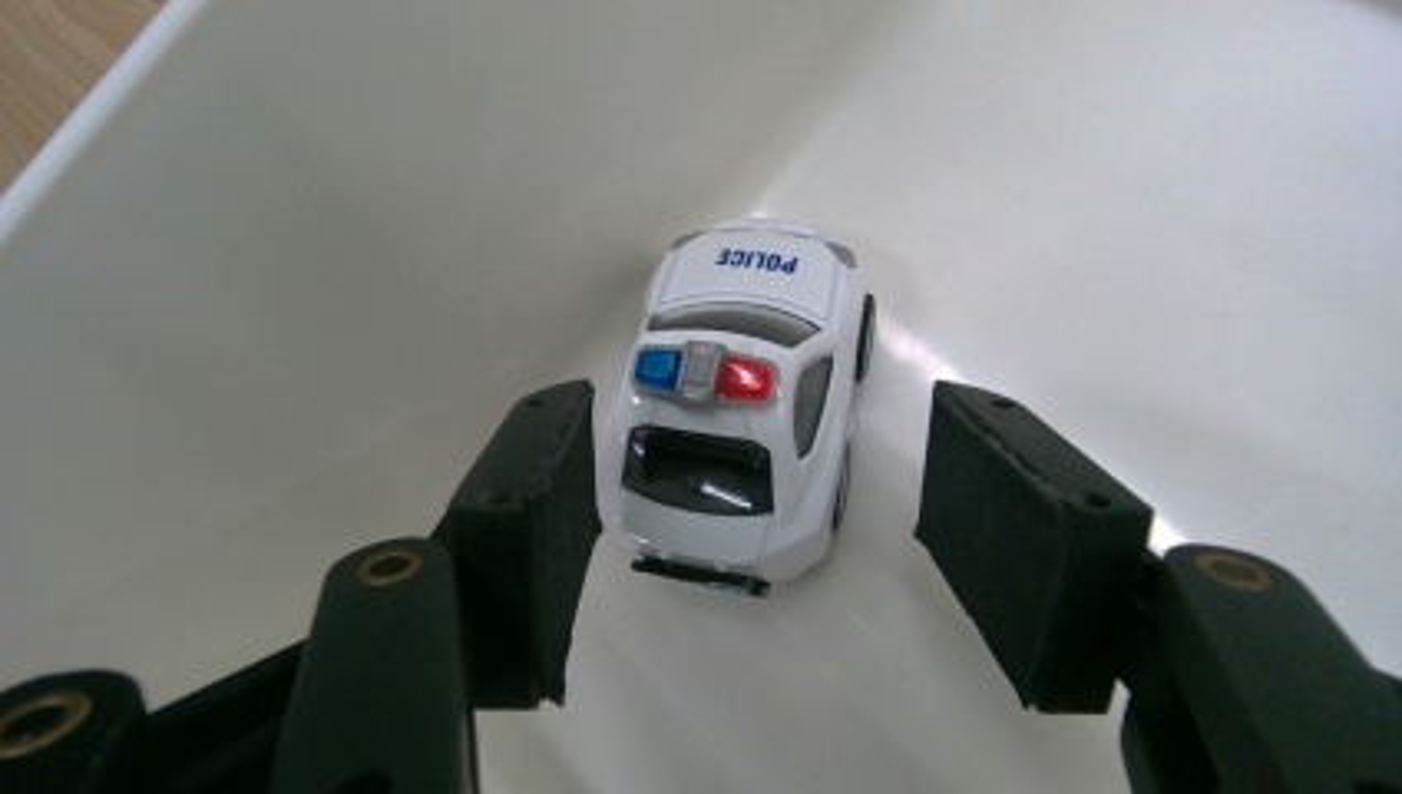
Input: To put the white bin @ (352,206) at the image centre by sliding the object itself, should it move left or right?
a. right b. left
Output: a. right
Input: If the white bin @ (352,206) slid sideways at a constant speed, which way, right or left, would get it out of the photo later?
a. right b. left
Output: a. right
